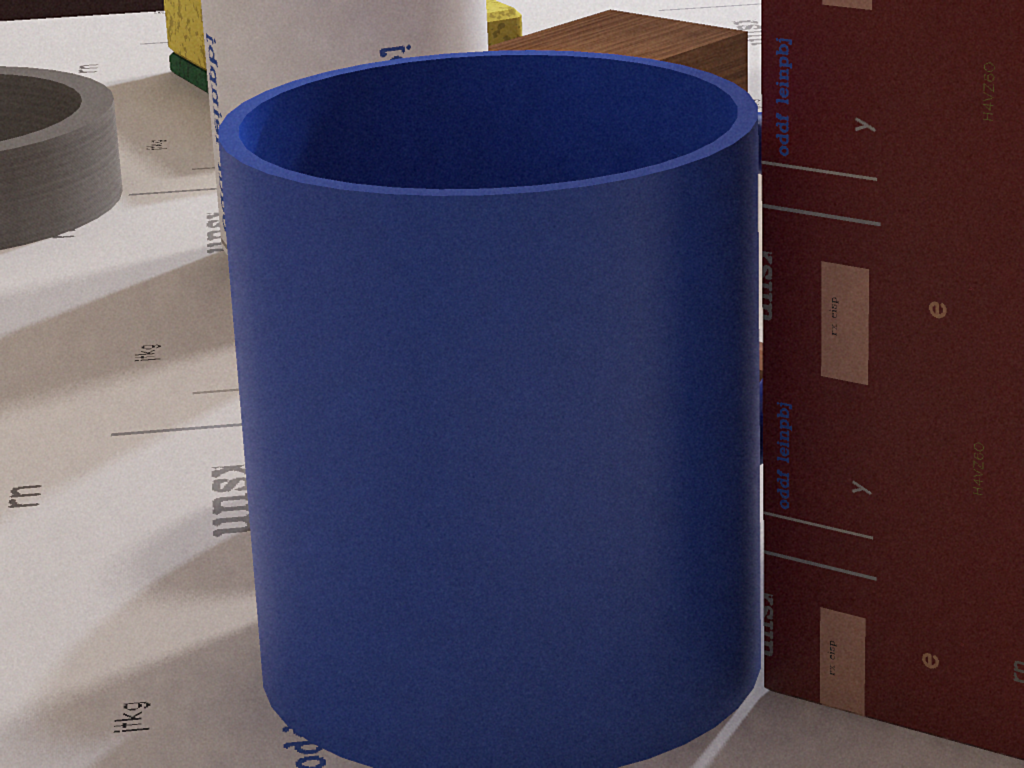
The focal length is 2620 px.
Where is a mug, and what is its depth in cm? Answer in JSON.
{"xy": [500, 404], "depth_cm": 35.9}
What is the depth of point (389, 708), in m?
0.380
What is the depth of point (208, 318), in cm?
57.3
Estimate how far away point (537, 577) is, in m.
0.368
